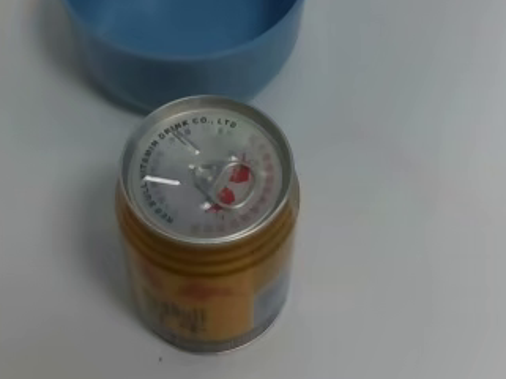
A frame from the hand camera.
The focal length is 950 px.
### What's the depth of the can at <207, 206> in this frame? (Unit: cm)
around 31.6 centimeters

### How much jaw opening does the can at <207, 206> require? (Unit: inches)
around 2.4 inches

